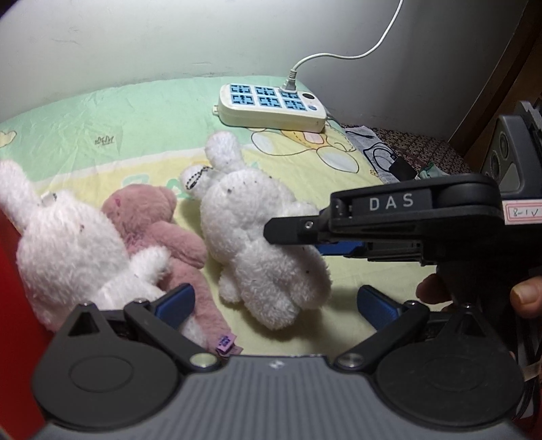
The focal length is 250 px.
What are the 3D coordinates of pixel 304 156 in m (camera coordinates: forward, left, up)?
(0.335, -0.034, 0.095)

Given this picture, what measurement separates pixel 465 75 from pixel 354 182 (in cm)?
87.3

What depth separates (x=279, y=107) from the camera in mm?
344

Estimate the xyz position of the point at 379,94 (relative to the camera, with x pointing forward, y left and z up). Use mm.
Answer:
(639, -298, 393)

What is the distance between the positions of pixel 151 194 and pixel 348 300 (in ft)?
0.638

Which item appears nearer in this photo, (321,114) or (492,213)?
(492,213)

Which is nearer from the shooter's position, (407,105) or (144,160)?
(144,160)

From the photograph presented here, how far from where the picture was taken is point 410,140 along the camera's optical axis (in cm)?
77.9

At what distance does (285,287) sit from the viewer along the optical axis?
0.551 feet

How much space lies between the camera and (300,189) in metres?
0.294

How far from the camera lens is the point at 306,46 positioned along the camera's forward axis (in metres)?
0.455

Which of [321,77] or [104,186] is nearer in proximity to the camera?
[104,186]

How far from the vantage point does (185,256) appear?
16.5 cm

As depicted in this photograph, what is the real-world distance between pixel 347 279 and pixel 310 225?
118 millimetres

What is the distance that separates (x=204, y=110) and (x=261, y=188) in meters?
0.257

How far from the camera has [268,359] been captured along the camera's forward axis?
0.060 m

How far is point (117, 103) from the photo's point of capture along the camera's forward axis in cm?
32.5

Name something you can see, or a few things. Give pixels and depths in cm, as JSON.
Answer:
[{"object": "cream power strip", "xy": [271, 108], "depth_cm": 33.5}, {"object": "pink plush bear", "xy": [159, 220], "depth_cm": 17.7}]
